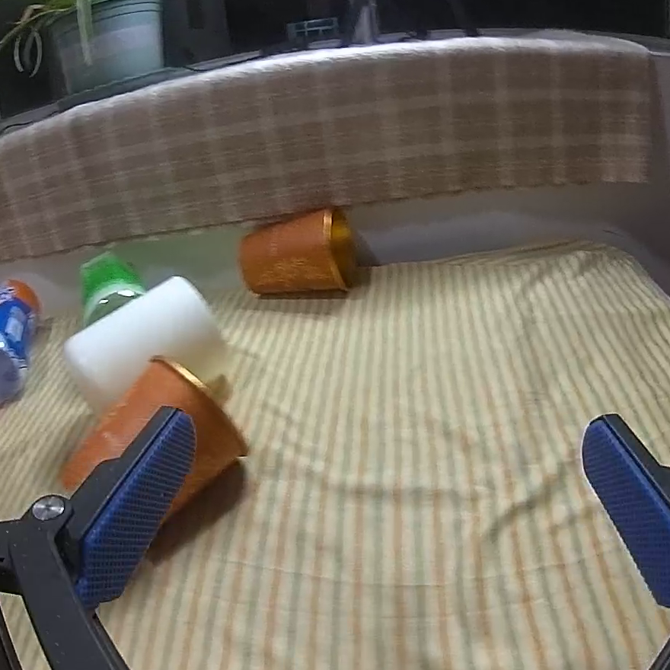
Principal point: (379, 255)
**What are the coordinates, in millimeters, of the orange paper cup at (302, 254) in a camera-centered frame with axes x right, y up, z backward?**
(-63, 14, -360)

